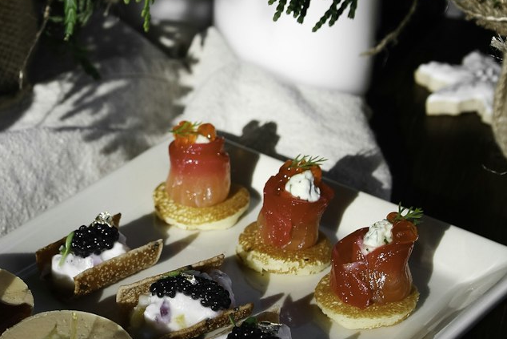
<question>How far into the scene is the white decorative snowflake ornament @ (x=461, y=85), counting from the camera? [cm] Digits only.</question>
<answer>75.1</answer>
